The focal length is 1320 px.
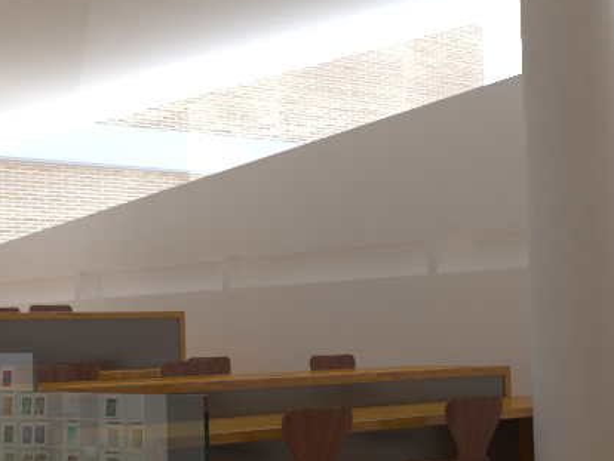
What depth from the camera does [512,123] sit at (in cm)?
849

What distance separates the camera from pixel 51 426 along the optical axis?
5.48 metres

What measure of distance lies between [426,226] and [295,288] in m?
1.37

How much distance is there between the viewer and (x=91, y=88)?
11720 millimetres

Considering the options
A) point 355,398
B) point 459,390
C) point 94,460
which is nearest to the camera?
point 94,460

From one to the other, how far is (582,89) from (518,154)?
2.56 metres

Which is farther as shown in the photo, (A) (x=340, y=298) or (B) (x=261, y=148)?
(B) (x=261, y=148)

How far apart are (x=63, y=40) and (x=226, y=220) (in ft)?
6.25

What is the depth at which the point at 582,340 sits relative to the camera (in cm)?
581

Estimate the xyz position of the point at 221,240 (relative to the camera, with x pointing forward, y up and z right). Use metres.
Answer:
(10.60, -0.08, -0.69)

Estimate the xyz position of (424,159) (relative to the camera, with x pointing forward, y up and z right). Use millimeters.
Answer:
(9031, 478, 793)

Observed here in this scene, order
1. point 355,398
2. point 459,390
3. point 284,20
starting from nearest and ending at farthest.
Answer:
point 355,398 → point 459,390 → point 284,20

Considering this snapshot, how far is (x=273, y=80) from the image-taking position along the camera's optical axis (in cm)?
1038

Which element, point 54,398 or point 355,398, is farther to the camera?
point 355,398

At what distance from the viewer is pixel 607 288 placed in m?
5.85

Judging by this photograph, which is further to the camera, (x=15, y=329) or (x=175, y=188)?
(x=175, y=188)

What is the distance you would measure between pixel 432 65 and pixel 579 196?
3.47 meters

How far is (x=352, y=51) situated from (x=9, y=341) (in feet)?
10.7

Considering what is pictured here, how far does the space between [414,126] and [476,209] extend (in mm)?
806

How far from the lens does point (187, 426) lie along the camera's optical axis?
4890mm

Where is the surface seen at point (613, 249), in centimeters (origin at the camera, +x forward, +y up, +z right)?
(588, -9, 134)

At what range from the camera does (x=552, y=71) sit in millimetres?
5937

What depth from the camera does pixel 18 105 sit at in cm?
1253
